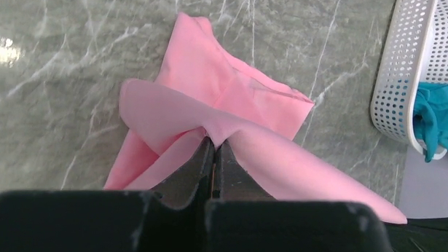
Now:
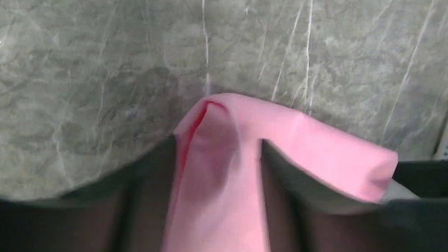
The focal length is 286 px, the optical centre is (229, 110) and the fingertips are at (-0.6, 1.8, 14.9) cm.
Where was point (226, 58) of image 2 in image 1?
out of view
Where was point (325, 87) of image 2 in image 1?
[264, 8]
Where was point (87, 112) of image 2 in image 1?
out of view
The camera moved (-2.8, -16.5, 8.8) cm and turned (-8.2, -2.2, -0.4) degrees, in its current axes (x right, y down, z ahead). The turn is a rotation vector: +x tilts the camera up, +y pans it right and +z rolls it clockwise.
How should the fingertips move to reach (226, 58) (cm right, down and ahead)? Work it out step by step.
In image 1: out of view, so can't triangulate
Depth by eye ≈ 19.7 cm
Right of the camera = (x - centre x) * depth / focal length = (226 - 229) * 19.7 / 286 = -0.2 cm
Down from the camera = (y - centre y) * depth / focal length = (58 - 110) * 19.7 / 286 = -3.6 cm
Offset = (right, down, depth) - fingertips = (-0.2, -3.6, 19.7) - (-0.6, 1.8, 14.9) = (0.4, -5.4, 4.8) cm
Between the fingers? no
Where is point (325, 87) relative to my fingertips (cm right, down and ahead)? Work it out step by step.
In image 1: (264, 8)
Lens distortion: small
Without the rotation = (264, 8) rotated by (8.2, 2.2, 0.4) degrees = (279, -41)
Shift in y = -41 - 87 = -128 px
Pixels from centre = -41 - 110 = -151 px
Depth = (focal length * move down - pixels from centre * move ahead) / shift = (286 * (-16.5) - (-151) * 8.8) / (-128) = (-4719 - (-1328.8)) / (-128) = -3390.2 / (-128) = 26.5 cm
Right of the camera = (x - centre x) * depth / focal length = (325 - 229) * 26.5 / 286 = 8.9 cm
Down from the camera = (y - centre y) * depth / focal length = (87 - 110) * 26.5 / 286 = -2.1 cm
Offset = (right, down, depth) - fingertips = (8.9, -2.1, 26.5) - (-0.6, 1.8, 14.9) = (9.5, -3.9, 11.6) cm
Between the fingers? no
